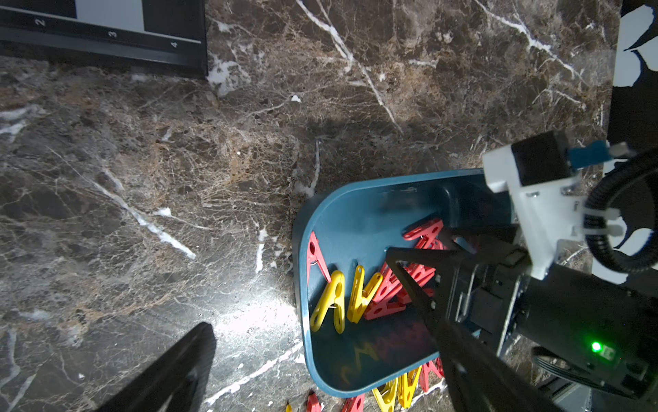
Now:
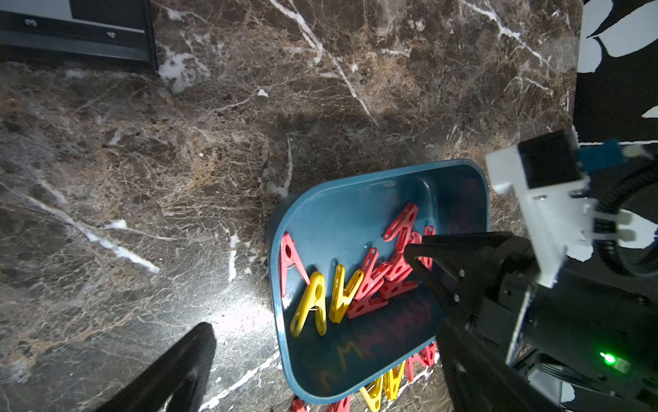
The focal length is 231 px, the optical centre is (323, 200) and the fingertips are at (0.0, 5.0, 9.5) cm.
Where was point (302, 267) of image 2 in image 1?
[324, 264]
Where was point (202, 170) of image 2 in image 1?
[238, 167]
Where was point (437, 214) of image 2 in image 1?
[459, 223]
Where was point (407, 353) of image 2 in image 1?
[422, 359]
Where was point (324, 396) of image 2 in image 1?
[342, 389]
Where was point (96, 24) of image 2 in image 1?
[163, 35]
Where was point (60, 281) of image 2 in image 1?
[113, 259]
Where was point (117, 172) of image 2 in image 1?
[166, 165]
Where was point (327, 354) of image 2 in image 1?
[345, 351]
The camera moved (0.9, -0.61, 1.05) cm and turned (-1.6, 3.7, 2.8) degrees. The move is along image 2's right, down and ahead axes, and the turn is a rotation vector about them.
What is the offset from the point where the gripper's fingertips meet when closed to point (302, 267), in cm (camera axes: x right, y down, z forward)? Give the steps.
In image 1: (324, 264)
Lens distortion: small
With the camera's turn undone = (324, 264) rotated by (1.6, -3.7, -2.8) degrees = (312, 257)
Parallax in x = 312 - 302 = 10 px
Pixels from centre = 312 - 323 = -11 px
Depth = (focal length × move right - pixels from centre × move ahead) / parallax = (231 × 0.9 - (-11) × 1.05) / 10 = (207.9 - (-11.55)) / 10 = 219.45 / 10 = 21.9 cm
Right of the camera ≈ -1.9 cm
Down from the camera ≈ 6.0 cm
From the fingertips = (right, down, depth) - fingertips = (-1.9, 6.0, 21.9) - (0.0, 5.0, 9.5) = (-1.9, 1.0, 12.4) cm
Between the fingers? no
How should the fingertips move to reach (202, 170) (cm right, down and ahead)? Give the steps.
In image 1: (238, 167)
Lens distortion: small, but non-square pixels can throw off triangulation
Depth by eye ≈ 18.4 cm
Right of the camera ≈ -9.6 cm
Down from the camera ≈ -2.2 cm
From the fingertips = (right, down, depth) - fingertips = (-9.6, -2.2, 18.4) - (0.0, 5.0, 9.5) = (-9.6, -7.2, 8.9) cm
Between the fingers? no
